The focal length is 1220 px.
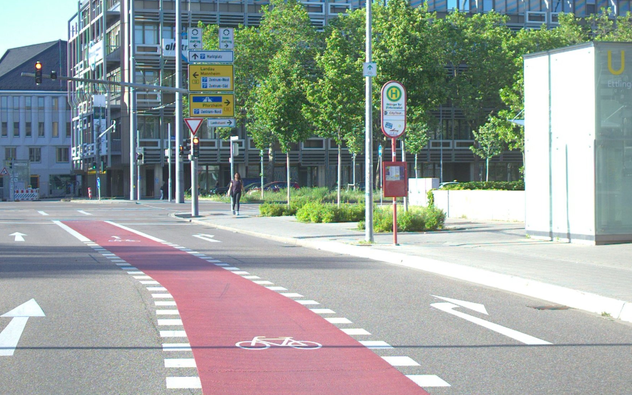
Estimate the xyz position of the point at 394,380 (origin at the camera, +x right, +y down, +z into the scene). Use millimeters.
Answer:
(597, 1394, 9375)

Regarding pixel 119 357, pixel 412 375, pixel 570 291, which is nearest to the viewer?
pixel 412 375

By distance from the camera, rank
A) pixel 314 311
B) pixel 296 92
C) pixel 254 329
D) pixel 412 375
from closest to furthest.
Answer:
pixel 412 375 → pixel 254 329 → pixel 314 311 → pixel 296 92

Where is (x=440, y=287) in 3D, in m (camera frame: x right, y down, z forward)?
(1.79, 1.28, 17.60)

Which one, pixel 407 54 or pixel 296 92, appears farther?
pixel 296 92

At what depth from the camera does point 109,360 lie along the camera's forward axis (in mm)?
10072

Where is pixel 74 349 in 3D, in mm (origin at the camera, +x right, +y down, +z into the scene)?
(-2103, 1322, 10674)

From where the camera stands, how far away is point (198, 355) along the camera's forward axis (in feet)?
34.3

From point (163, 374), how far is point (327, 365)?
139 centimetres

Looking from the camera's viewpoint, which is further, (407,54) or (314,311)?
(407,54)

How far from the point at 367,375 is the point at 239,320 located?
12.5 ft

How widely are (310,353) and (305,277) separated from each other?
8.56 m

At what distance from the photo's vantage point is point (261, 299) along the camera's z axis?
15455mm

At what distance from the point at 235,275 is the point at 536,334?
772cm

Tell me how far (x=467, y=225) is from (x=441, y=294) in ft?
60.2

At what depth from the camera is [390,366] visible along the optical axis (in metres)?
9.95

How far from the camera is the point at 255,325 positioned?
12.7 meters

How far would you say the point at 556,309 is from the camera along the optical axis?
1480cm

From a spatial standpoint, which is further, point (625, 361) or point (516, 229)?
point (516, 229)

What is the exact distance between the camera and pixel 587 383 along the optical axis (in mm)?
9376

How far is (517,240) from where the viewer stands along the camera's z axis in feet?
90.3

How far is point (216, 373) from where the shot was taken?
9.48 m

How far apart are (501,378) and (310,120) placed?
127 ft
